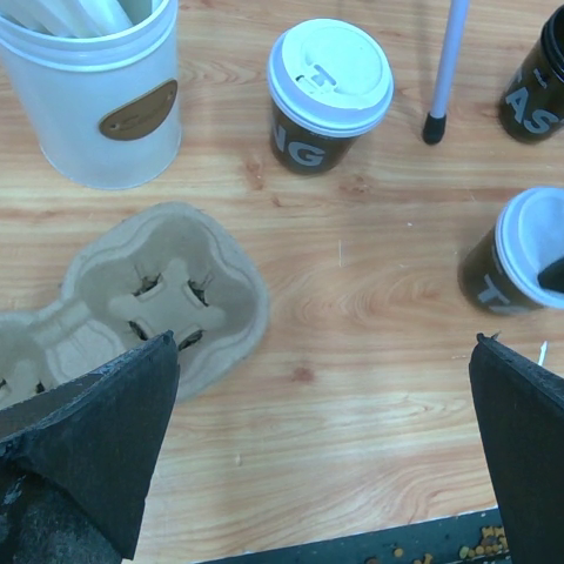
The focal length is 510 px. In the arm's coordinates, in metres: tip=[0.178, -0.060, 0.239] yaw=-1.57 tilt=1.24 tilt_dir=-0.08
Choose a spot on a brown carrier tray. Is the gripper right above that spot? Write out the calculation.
Brown carrier tray: at (174, 293)
Where the gripper would land: (249, 414)
Offset right in the image ≈ -0.057 m
Offset up in the image ≈ 0.072 m
Image right, in the arm's axes = (cos(yaw), sin(yaw)) = (cos(-1.57), sin(-1.57)) = (0.001, -1.000)
Image up, in the arm's axes = (-sin(yaw), cos(yaw)) = (1.000, 0.001)
Move = offset right · image right + offset up · image up = -0.057 · (0.001, -1.000) + 0.072 · (1.000, 0.001) = (0.072, 0.057) m
Goal = tip + move = (0.178, -0.060) + (0.072, 0.057) = (0.250, -0.003) m
Length of the move = √(0.072² + 0.057²) = 0.092 m
Lined up (within 0.02 m)? 0.092 ≥ 0.02, so no
